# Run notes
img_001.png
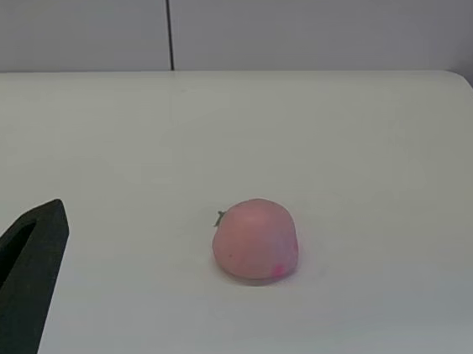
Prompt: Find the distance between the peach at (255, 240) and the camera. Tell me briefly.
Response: 382 mm from the camera.

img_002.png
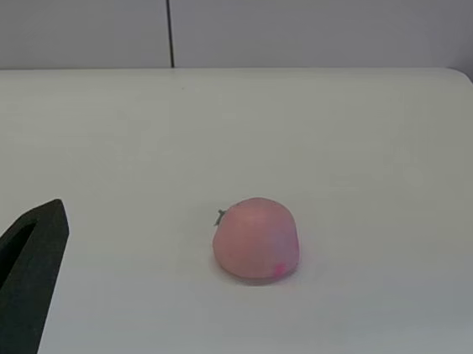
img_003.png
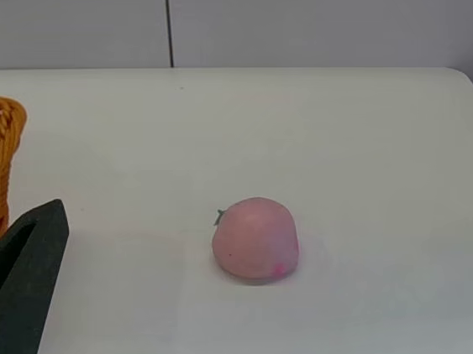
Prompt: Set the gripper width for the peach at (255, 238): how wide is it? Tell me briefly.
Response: Maybe 63 mm.

